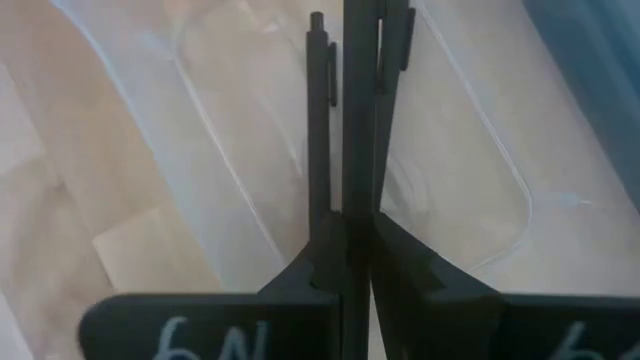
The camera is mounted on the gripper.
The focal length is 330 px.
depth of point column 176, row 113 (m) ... 0.161
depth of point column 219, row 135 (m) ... 0.160
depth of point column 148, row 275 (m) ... 0.157
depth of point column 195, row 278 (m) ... 0.158
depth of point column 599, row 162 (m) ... 0.159
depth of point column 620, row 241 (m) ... 0.156
